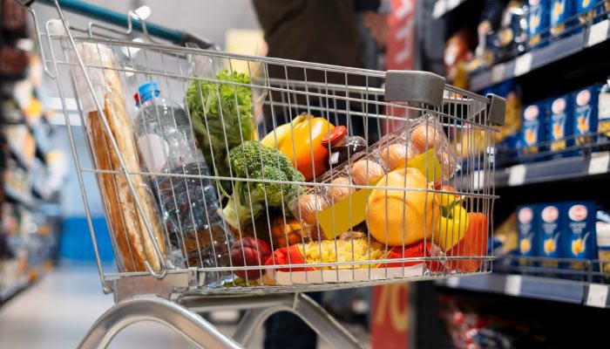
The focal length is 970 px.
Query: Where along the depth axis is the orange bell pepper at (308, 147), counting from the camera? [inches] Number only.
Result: 61.4
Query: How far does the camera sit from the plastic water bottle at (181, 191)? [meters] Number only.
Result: 1.499
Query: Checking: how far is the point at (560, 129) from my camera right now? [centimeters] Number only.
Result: 214.1
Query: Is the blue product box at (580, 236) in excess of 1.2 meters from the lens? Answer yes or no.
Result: yes
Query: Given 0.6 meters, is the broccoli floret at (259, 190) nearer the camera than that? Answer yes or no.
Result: no
